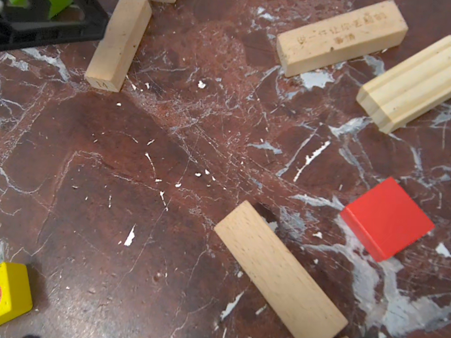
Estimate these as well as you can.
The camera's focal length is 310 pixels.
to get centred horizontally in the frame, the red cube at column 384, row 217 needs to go left.
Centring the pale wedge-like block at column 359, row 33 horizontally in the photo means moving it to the left.
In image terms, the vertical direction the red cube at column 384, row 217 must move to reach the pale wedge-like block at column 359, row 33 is up.
